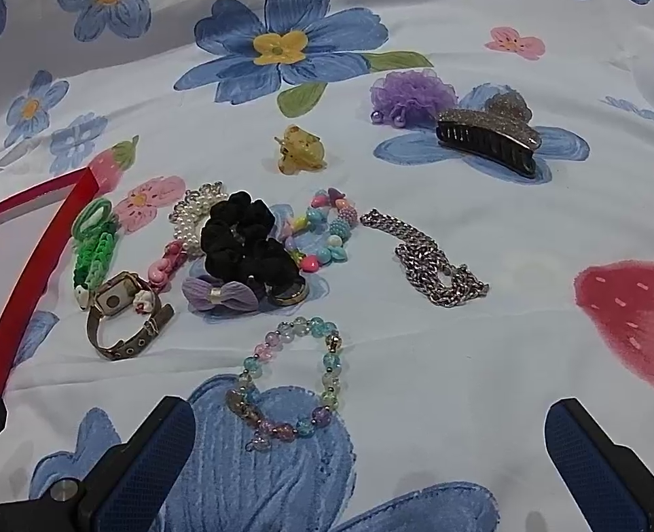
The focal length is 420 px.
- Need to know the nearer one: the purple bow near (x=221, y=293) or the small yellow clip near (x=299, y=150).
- The purple bow.
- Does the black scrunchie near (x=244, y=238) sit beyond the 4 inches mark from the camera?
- Yes.
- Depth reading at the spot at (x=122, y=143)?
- 17.7 inches.
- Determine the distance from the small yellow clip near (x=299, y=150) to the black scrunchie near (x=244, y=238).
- 3.9 inches.
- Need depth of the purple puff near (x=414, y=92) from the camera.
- 13.6 inches.
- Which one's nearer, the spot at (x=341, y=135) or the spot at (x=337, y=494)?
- The spot at (x=337, y=494).
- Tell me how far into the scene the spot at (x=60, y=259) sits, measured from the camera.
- 13.3 inches.
